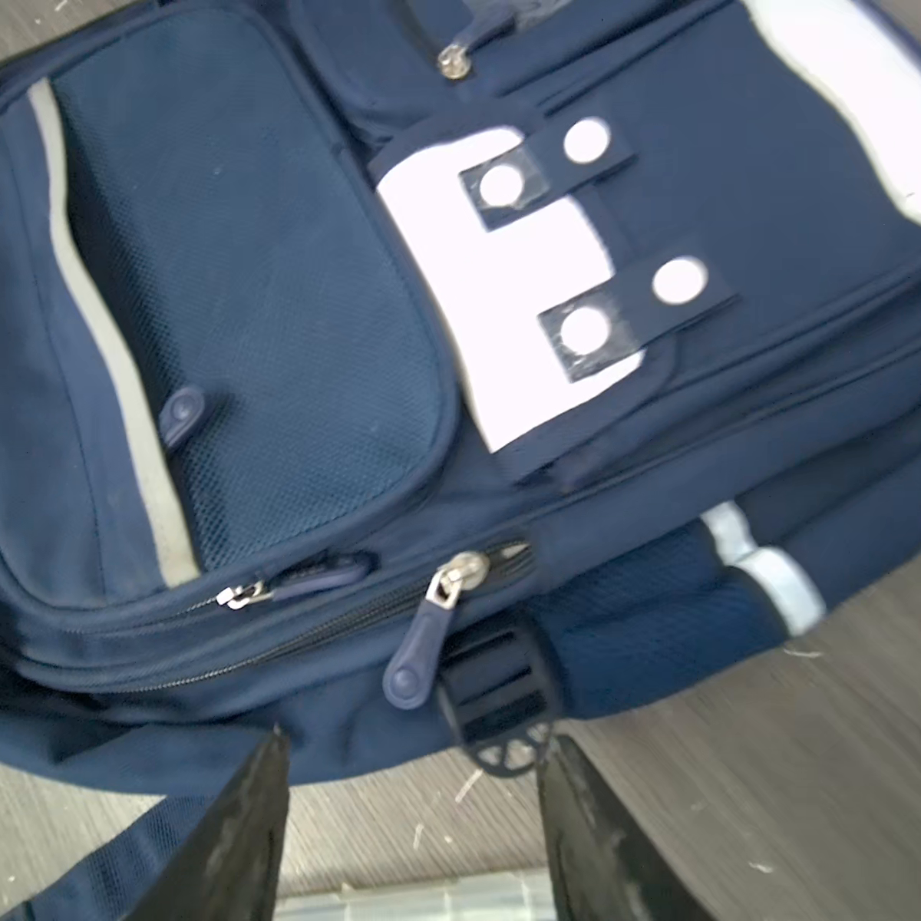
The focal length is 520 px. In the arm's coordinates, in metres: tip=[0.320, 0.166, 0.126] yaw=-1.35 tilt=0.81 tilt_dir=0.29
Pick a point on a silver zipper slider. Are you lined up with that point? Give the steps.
Silver zipper slider: pixel (459, 577)
Going straight down, the gripper lands at: (433, 722)
Gap right in the image ≈ 0.009 m
Gap up in the image ≈ 0.038 m
Image right, in the arm's axes = (cos(yaw), sin(yaw)) = (cos(-1.35), sin(-1.35)) = (0.219, -0.976)
Image up, in the arm's axes = (-sin(yaw), cos(yaw)) = (0.976, 0.219)
Move = gap right × image right + gap up × image up = 0.009 × (0.219, -0.976) + 0.038 × (0.976, 0.219) = (0.039, 0.000) m
Target = tip + move = (0.320, 0.166) + (0.039, 0.000) = (0.359, 0.166) m
Distance to move = √(0.039² + 0.000²) = 0.039 m
Lined up (within 0.02 m)? 0.039 ≥ 0.02, so no
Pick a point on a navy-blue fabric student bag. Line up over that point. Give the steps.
Navy-blue fabric student bag: pixel (367, 375)
Going straight down, the gripper lands at: (433, 722)
Gap right in the image ≈ -0.020 m
Gap up in the image ≈ 0.099 m
Image right, in the arm's axes = (cos(yaw), sin(yaw)) = (cos(-1.35), sin(-1.35)) = (0.219, -0.976)
Image up, in the arm's axes = (-sin(yaw), cos(yaw)) = (0.976, 0.219)
Move = gap right × image right + gap up × image up = -0.020 × (0.219, -0.976) + 0.099 × (0.976, 0.219) = (0.092, 0.041) m
Target = tip + move = (0.320, 0.166) + (0.092, 0.041) = (0.412, 0.207) m
Distance to move = √(0.092² + 0.041²) = 0.101 m
Lined up before moving (within 0.02 m)? 0.101 ≥ 0.02, so no
